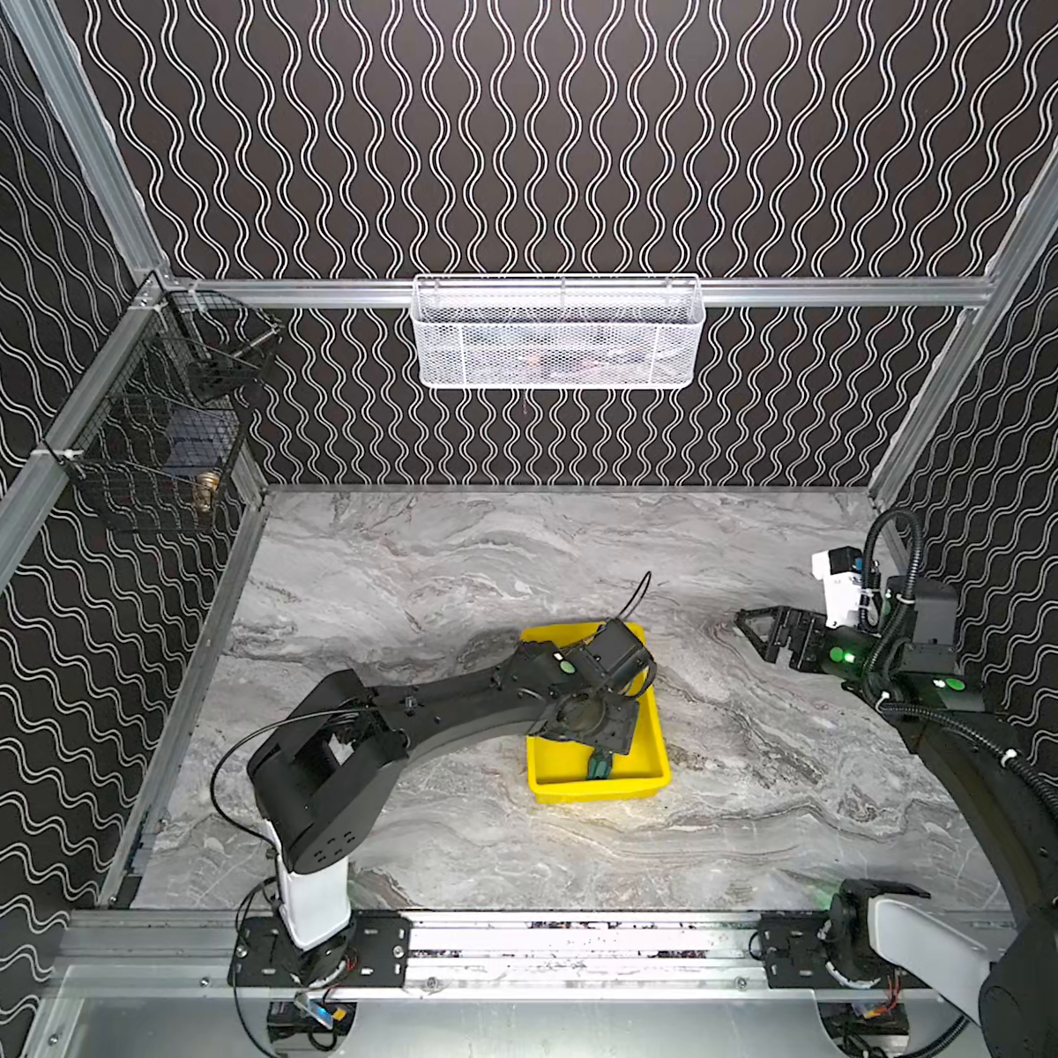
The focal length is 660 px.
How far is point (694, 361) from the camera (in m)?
0.93
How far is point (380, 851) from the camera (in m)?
0.84
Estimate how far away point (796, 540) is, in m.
1.17
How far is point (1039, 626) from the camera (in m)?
0.86
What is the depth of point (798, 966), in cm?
74.5
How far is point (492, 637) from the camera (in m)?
1.03
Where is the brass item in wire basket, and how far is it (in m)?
(203, 489), 0.836 m
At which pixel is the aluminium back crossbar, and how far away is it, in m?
(176, 290), 0.929 m
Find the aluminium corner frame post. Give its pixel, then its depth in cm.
(974, 329), 97.6 cm
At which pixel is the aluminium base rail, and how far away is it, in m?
(102, 956), 0.772 m
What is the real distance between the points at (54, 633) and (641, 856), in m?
0.75
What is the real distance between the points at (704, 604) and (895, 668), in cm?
44.9
